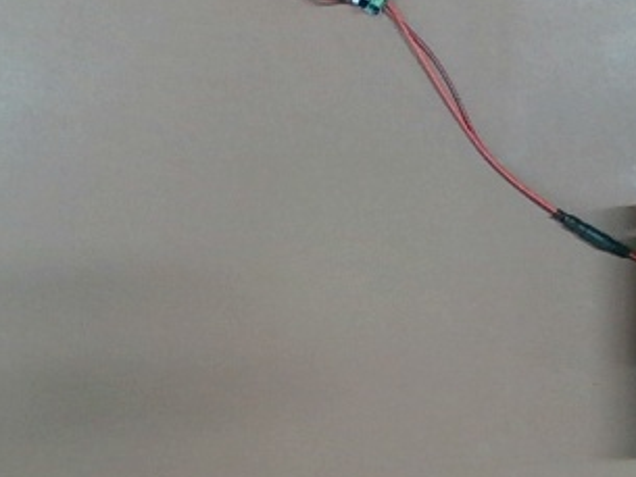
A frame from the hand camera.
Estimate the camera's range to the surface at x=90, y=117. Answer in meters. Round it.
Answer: Close to 0.58 m.
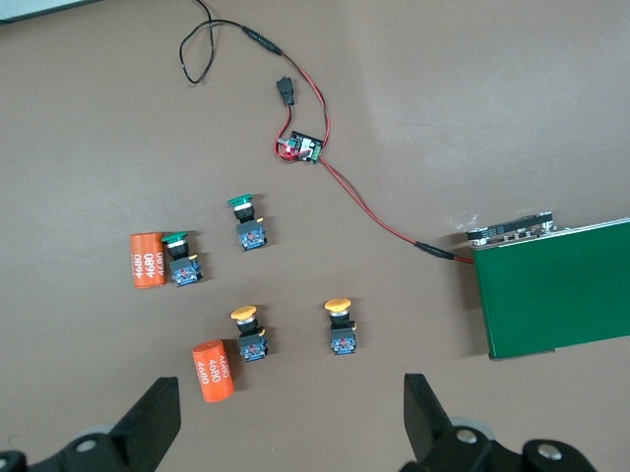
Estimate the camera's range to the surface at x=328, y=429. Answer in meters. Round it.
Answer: Close to 0.60 m.
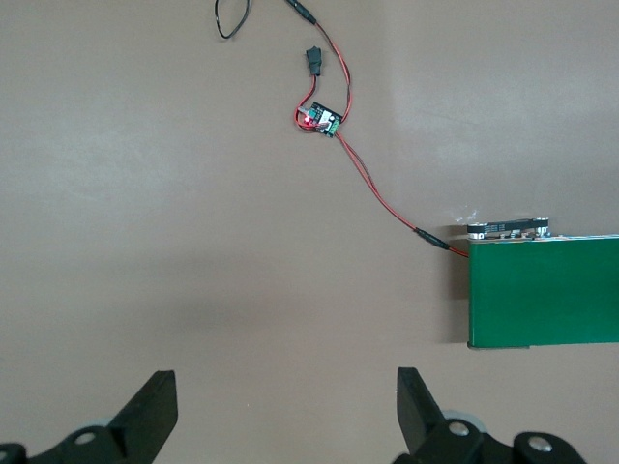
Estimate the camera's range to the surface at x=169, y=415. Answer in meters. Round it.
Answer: Close to 0.14 m.
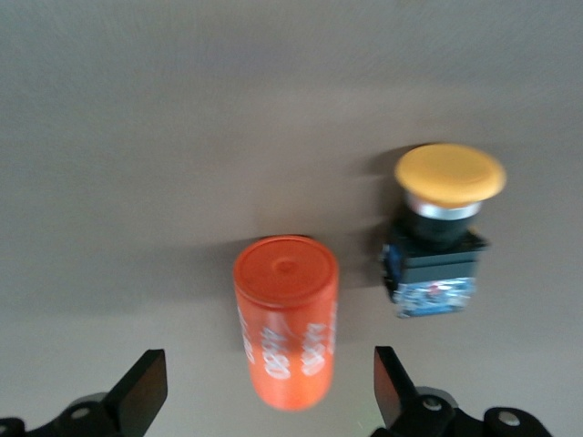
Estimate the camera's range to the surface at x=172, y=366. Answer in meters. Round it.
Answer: Close to 0.22 m.
